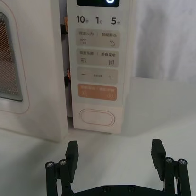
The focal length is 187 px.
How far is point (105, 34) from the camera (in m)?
0.238
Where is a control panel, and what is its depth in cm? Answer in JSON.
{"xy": [98, 54], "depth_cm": 25.1}
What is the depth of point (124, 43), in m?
0.239
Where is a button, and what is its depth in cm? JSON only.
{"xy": [97, 118], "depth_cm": 29.7}
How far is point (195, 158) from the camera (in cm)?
28.3
